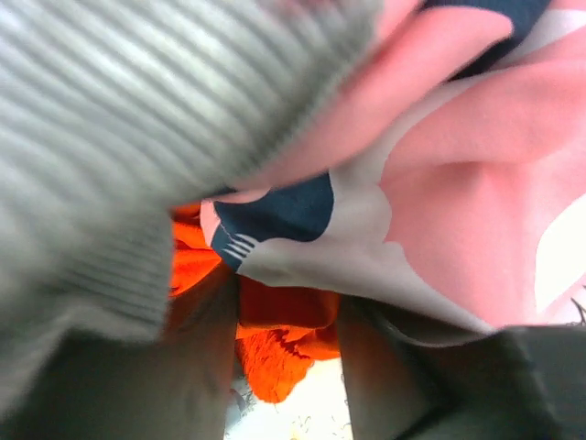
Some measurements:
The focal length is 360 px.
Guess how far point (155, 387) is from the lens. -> It's roughly 0.057 meters from the lens.
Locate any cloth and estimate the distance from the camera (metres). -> (284, 340), 0.157 meters
